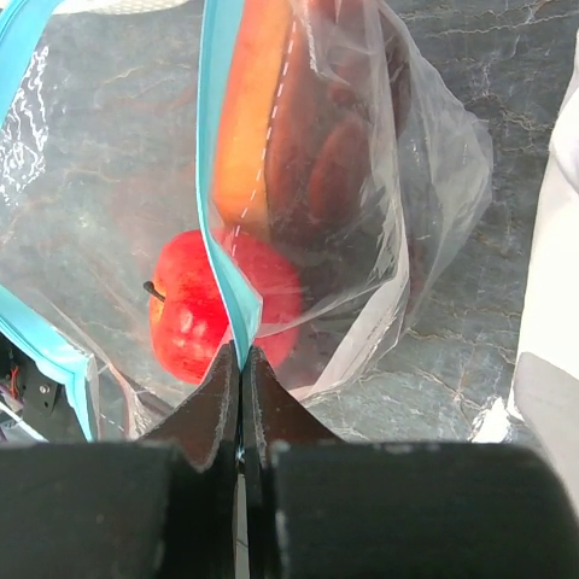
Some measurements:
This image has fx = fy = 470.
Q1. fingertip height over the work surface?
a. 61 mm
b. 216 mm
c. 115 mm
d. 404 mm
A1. b. 216 mm

